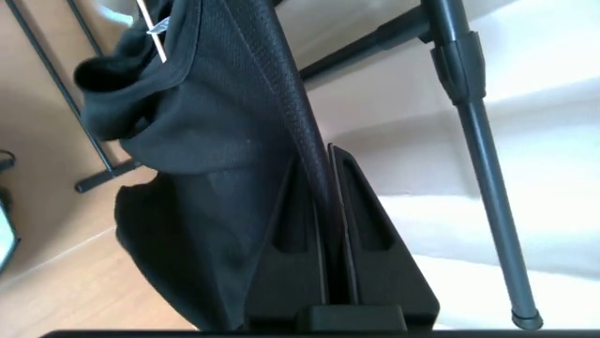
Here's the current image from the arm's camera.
[request] Tell me which of the spot at pixel (452, 272) and the spot at pixel (461, 152) sits nearer to the lens. Reply in plain English.
[reply] Of the spot at pixel (452, 272) and the spot at pixel (461, 152), the lower depth value goes to the spot at pixel (461, 152).
[request] Based on this photo, what's the distance between the spot at pixel (452, 272) and the spot at pixel (373, 15) (centimeters)? No need to be exact. Reply in plain English.
[reply] The estimated distance from the spot at pixel (373, 15) to the spot at pixel (452, 272) is 48 cm.
[request] The spot at pixel (88, 170) and the spot at pixel (66, 161): distance (centimeters)? No need to be exact. Reply in plain English.
[reply] The spot at pixel (88, 170) and the spot at pixel (66, 161) sit about 7 cm from each other.
[request] Compare the spot at pixel (464, 226) with the spot at pixel (66, 161): which one is closer to the camera? Reply in plain English.
[reply] For the spot at pixel (464, 226) versus the spot at pixel (66, 161), closer to the camera is the spot at pixel (464, 226).
[request] is the spot at pixel (88, 170) nearer to camera compared to the spot at pixel (373, 15)
Yes or no?
[reply] No.
[request] How far is the spot at pixel (464, 226) located from the spot at pixel (461, 152) (centimeters)? No need to be exact. Reply in plain English.
[reply] As the crow flies, the spot at pixel (464, 226) to the spot at pixel (461, 152) is 13 cm.
[request] Let me know whether the spot at pixel (547, 133) is farther from the camera than 53 cm. Yes or no?
[reply] No.
